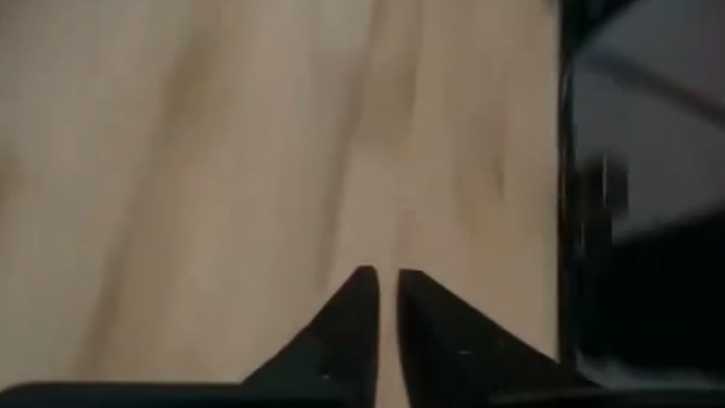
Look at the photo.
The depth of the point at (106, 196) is 30 cm.
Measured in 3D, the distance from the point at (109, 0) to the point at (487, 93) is 31 cm.
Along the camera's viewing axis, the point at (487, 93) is 45 cm out.
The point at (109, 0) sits 33 cm from the camera.
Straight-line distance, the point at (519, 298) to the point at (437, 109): 17 cm.
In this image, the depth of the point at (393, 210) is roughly 38 cm.
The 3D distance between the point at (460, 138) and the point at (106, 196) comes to 27 cm.
